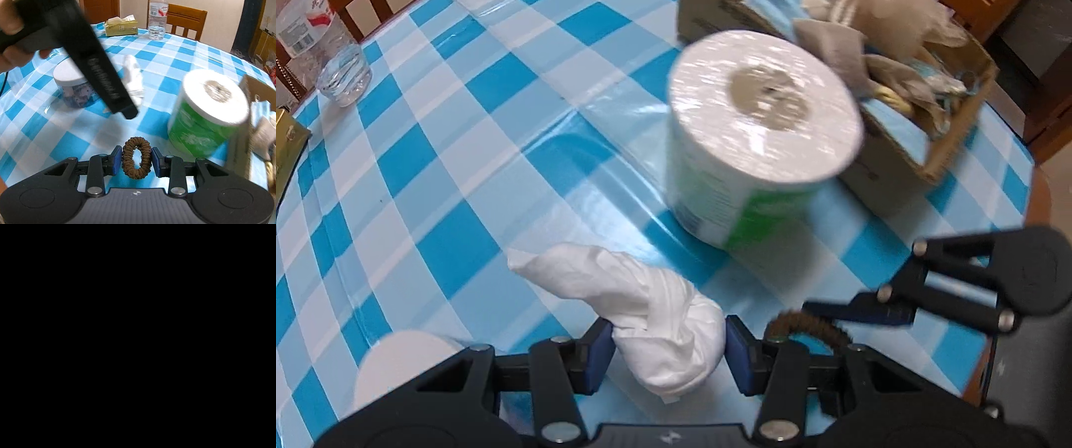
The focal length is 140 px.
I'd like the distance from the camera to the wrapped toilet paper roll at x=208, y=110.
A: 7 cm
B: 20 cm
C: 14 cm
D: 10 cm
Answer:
C
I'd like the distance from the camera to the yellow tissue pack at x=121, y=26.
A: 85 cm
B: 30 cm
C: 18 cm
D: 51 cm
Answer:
D
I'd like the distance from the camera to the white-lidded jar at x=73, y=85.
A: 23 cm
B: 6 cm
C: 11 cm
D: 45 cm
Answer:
A
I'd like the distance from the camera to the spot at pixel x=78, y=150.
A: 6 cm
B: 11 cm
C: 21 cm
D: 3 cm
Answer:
C
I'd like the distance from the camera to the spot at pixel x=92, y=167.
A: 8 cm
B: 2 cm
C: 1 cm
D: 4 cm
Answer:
A
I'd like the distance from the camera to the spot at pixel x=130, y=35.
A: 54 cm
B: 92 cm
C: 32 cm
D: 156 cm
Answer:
A
